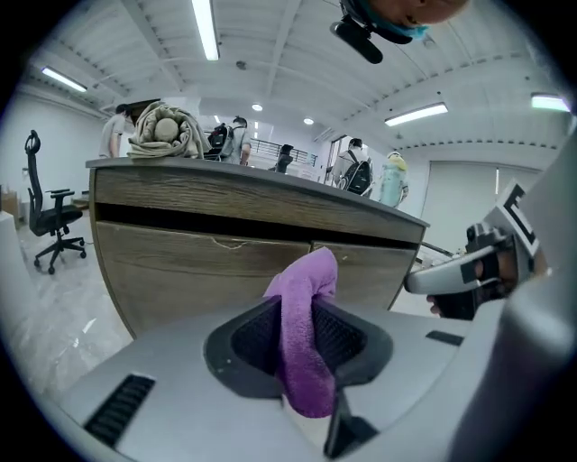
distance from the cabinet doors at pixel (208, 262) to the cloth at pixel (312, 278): 15.7 centimeters
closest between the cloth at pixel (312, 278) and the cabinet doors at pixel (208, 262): the cloth
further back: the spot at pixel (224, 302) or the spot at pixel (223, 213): the spot at pixel (224, 302)
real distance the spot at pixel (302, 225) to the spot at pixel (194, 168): 16.2 centimeters
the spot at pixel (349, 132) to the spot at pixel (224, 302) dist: 392.9 centimeters
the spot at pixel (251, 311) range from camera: 7.2 centimeters
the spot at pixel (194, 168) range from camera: 13.7 centimeters
